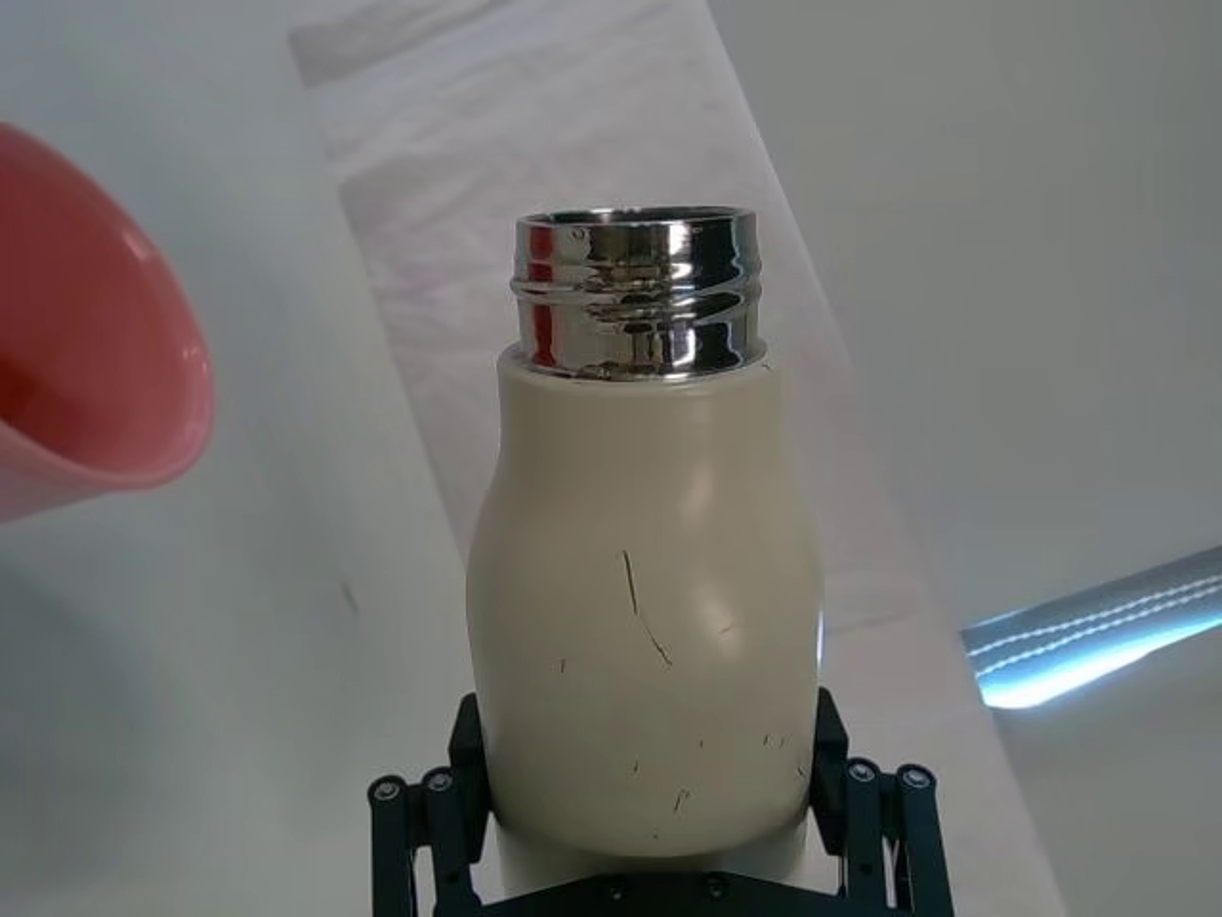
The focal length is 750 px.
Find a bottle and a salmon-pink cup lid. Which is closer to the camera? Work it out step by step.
Bottle: pixel (646, 583), depth ≈ 12.1 cm
Salmon-pink cup lid: pixel (104, 352), depth ≈ 15.7 cm
Compare the depths: 12.1 < 15.7
Closer: bottle
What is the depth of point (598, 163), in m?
0.57
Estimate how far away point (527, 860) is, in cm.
14.8
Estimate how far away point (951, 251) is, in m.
0.67
